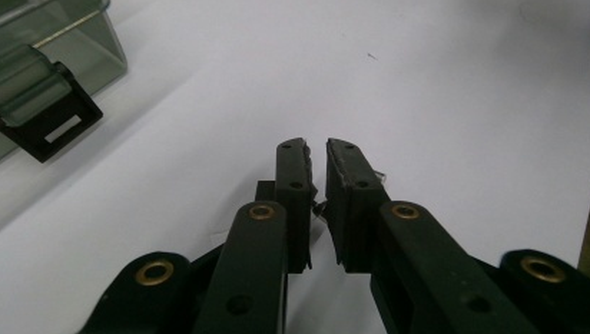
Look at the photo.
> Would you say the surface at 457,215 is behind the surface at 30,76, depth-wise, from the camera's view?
yes
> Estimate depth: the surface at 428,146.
approx. 14.1 centimeters
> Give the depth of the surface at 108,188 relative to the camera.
approx. 11.2 centimeters
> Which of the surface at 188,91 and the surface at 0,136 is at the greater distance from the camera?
the surface at 188,91
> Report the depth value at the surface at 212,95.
approx. 13.7 centimeters
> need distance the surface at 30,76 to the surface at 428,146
approx. 15.0 centimeters
